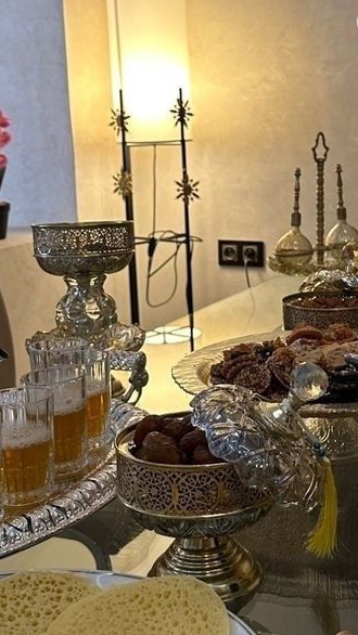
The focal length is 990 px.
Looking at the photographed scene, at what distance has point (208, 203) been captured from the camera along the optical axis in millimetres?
4238

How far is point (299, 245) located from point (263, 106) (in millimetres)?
1936

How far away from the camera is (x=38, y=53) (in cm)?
381

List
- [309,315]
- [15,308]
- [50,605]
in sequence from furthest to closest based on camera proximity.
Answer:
[15,308] > [309,315] > [50,605]

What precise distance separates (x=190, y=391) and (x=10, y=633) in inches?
20.9

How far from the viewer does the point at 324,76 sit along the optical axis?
391 cm

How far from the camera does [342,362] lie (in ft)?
3.88

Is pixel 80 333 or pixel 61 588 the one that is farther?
pixel 80 333

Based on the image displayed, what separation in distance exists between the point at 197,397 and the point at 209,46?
336 cm

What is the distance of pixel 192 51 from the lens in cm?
412

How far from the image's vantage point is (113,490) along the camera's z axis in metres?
1.09

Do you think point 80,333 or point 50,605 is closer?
point 50,605

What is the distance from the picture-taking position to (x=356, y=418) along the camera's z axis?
4.61 feet

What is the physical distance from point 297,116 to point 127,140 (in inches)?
27.7

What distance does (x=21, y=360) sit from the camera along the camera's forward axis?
324 cm

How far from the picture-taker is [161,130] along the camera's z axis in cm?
394

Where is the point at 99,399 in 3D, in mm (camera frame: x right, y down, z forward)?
(-93, 96, 1192)

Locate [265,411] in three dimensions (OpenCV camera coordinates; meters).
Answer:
(0.08, 0.09, 0.94)

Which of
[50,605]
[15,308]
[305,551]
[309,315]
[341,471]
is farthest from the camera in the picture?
[15,308]

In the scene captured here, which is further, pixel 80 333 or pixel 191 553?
pixel 80 333

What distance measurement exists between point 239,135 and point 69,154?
732 mm

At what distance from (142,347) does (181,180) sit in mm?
2623

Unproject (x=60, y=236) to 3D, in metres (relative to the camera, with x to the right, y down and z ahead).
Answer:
(-0.18, -0.12, 1.52)
